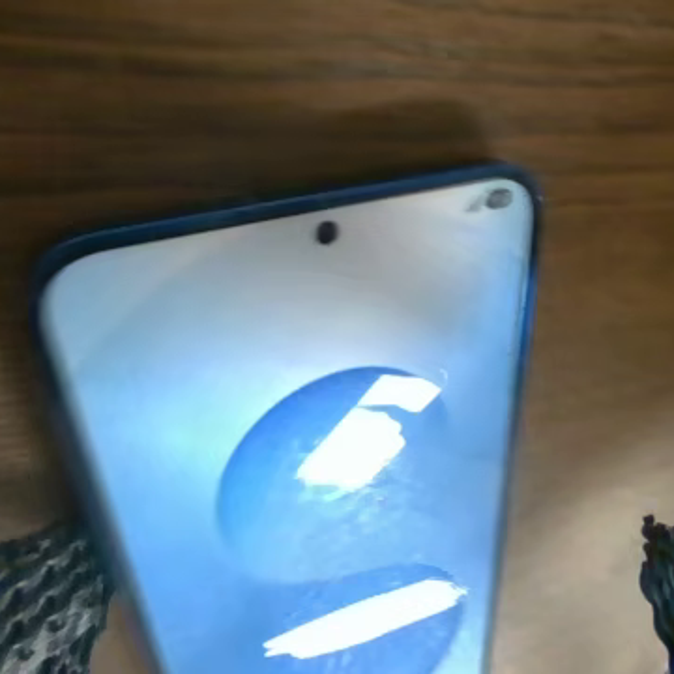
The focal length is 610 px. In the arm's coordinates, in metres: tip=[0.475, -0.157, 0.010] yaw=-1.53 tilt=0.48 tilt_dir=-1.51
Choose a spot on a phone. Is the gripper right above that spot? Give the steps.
Phone: pixel (285, 337)
Where the gripper would land: (351, 504)
Offset right in the picture ≈ -0.011 m
Offset up in the picture ≈ 0.034 m
Picture right, in the arm's axes = (cos(yaw), sin(yaw)) = (cos(-1.53), sin(-1.53)) = (0.041, -0.999)
Picture up, in the arm's axes = (-sin(yaw), cos(yaw)) = (0.999, 0.041)
Move = offset right * picture right + offset up * picture up = -0.011 * (0.041, -0.999) + 0.034 * (0.999, 0.041) = (0.034, 0.012) m
Goal = tip + move = (0.475, -0.157) + (0.034, 0.012) = (0.509, -0.145) m
Distance to move = sqrt(0.034^2 + 0.012^2) = 0.036 m
Lined up (within 0.02 m)? 0.036 >= 0.02, so no
